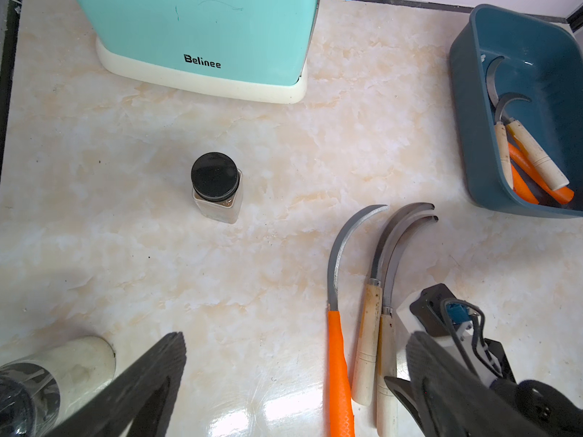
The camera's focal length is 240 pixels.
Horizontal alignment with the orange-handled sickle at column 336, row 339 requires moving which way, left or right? right
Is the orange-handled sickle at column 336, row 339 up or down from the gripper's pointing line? down
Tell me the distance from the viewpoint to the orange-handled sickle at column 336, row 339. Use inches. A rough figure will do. 12 in
